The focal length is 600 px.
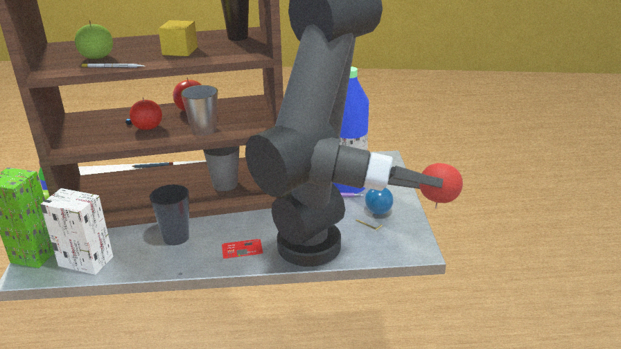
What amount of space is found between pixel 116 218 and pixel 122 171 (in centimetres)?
22.1

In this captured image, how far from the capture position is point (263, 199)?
1.451 m

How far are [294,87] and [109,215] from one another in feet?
2.208

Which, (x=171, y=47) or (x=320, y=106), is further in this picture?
(x=171, y=47)

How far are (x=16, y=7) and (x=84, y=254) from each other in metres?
0.503

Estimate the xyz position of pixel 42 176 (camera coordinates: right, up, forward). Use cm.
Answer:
(-64.5, -0.6, 145.1)

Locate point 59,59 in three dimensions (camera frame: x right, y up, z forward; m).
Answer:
(-0.535, 0.244, 1.283)

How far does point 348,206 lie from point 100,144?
0.584 metres

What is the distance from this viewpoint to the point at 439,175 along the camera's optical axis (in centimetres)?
93.7

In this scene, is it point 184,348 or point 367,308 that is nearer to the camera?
point 184,348

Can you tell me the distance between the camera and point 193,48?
1313 mm

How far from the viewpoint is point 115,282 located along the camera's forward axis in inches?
48.24

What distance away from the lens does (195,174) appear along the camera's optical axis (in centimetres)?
155.6

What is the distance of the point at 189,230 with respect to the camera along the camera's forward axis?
1378 millimetres

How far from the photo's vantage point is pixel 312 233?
121.8cm

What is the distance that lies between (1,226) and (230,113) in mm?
554

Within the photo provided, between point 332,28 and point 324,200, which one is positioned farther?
point 324,200

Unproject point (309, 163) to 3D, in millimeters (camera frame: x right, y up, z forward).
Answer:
(-2, 18, 935)

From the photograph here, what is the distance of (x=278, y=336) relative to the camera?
2261 millimetres

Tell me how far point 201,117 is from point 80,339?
53.35 inches

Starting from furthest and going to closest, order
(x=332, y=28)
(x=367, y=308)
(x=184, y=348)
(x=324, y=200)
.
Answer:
(x=367, y=308)
(x=184, y=348)
(x=324, y=200)
(x=332, y=28)

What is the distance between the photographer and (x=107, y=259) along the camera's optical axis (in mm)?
1280

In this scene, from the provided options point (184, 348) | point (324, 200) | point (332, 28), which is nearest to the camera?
point (332, 28)
